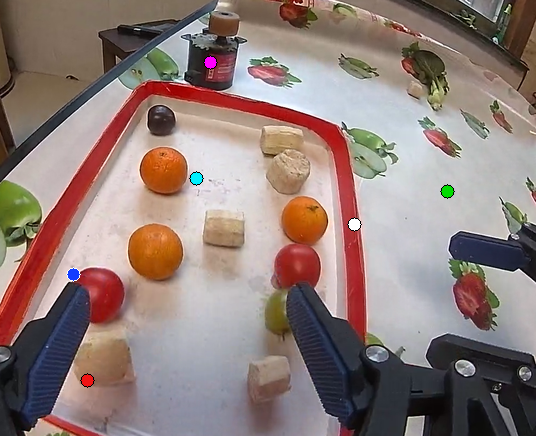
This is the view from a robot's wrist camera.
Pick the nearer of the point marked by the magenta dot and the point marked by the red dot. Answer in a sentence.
The point marked by the red dot is in front.
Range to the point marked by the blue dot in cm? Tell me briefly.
Around 18.6 cm.
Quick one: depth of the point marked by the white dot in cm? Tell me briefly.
Roughly 24.9 cm from the viewpoint.
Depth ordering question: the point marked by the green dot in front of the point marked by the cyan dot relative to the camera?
No.
